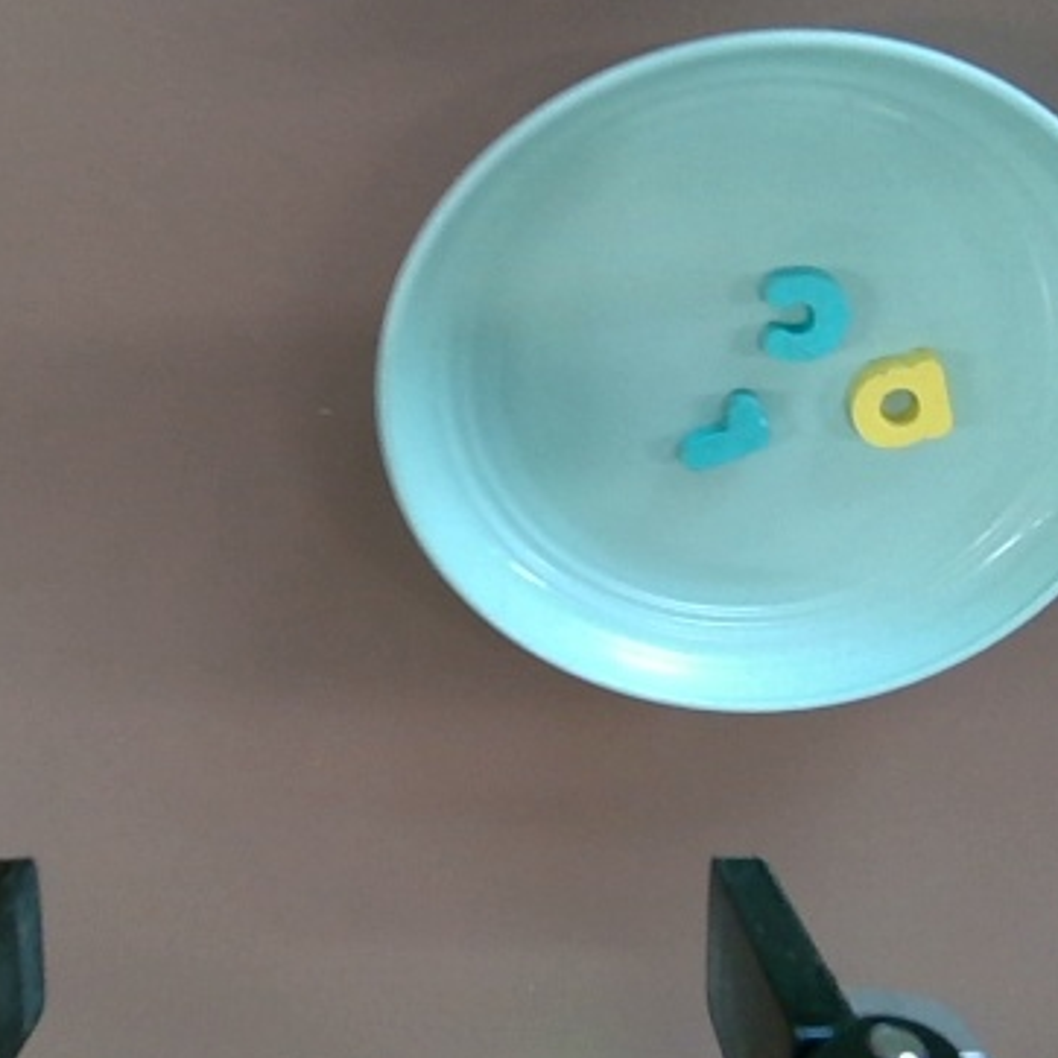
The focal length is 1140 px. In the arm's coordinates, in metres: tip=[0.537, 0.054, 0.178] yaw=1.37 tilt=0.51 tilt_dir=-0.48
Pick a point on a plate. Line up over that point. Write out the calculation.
Plate: at (773, 366)
Spot straight below the gripper: (505, 336)
Error right in the image ≈ 0.073 m
Error up in the image ≈ -0.007 m
Image right, in the arm's axes = (cos(yaw), sin(yaw)) = (cos(1.37), sin(1.37)) = (0.199, 0.980)
Image up, in the arm's axes = (-sin(yaw), cos(yaw)) = (-0.980, 0.199)
Move = error right * image right + error up * image up = 0.073 * (0.199, 0.980) + (-0.007) * (-0.980, 0.199) = (0.021, 0.070) m
Goal = tip + move = (0.537, 0.054) + (0.021, 0.070) = (0.558, 0.124) m
Length of the move = sqrt(0.021^2 + 0.070^2) = 0.073 m
Already lined up (within 0.02 m)? 0.073 >= 0.02, so no
